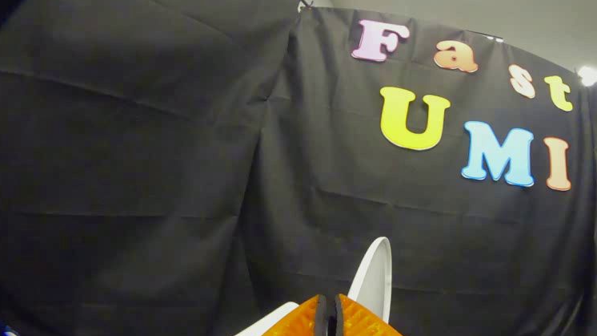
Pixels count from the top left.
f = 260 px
camera range to the point at [290, 161] (millimeters) = 1009
additional distance the point at [340, 221] beyond the black cloth wall seen at [137, 171] (millimeters) = 340
camera-to-point at [174, 133] distance (millimeters) = 696
camera distance difference the point at [516, 85] vs the point at [162, 238] (millimeters) = 236
the black cloth wall seen at [137, 171] ↔ the point at [516, 85] distance (millimeters) = 1611
viewer distance to the point at [201, 163] (millimeters) = 788
the point at [199, 66] z distance from camera (millimeters) = 730
the point at [201, 163] distance from the point at [199, 66] (millimeters) = 349
